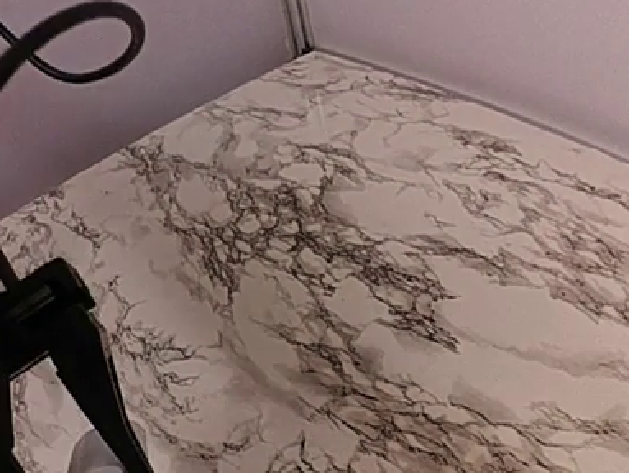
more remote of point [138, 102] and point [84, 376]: Point [138, 102].
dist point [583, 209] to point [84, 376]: 48.4 cm.
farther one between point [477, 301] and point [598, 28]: Point [598, 28].
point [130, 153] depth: 74.2 cm.
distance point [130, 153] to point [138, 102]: 12.0 cm.
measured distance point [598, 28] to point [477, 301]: 34.0 cm.
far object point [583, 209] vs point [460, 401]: Point [583, 209].
